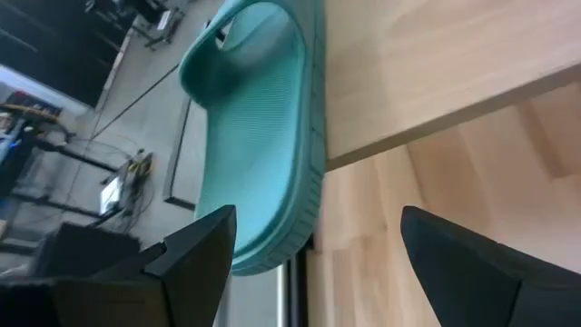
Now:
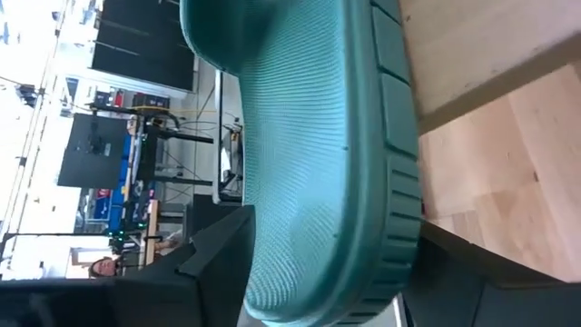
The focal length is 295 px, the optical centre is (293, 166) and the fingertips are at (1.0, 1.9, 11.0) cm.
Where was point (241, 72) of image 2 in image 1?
[210, 109]
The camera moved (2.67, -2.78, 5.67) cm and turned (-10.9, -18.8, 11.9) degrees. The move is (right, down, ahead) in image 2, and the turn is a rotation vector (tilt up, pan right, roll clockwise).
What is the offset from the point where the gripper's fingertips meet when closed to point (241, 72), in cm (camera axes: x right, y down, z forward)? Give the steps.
Same point in image 1: (210, 109)
Lens distortion: small
Without the rotation = (210, 109) rotated by (10.9, 18.8, -11.9) degrees = (291, 61)
Disparity in x = 291 - 241 = 50 px
Pixels from centre = 291 - 293 = -2 px
Depth = (focal length · move right - pixels from centre · move ahead) / disparity = (295 · 2.67 - (-2) · 5.67) / 50 = (787.65 - (-11.34)) / 50 = 798.99 / 50 = 16.0 cm
Right of the camera = (x - centre x) · depth / focal length = (241 - 293) · 16.0 / 295 = -2.8 cm
Down from the camera = (y - centre y) · depth / focal length = (72 - 166) · 16.0 / 295 = -5.1 cm
From the fingertips = (right, down, depth) - fingertips = (-2.8, -5.1, 16.0) - (1.0, 1.9, 11.0) = (-3.8, -7.0, 5.0) cm
If I closed now, would that point be between the fingertips? no
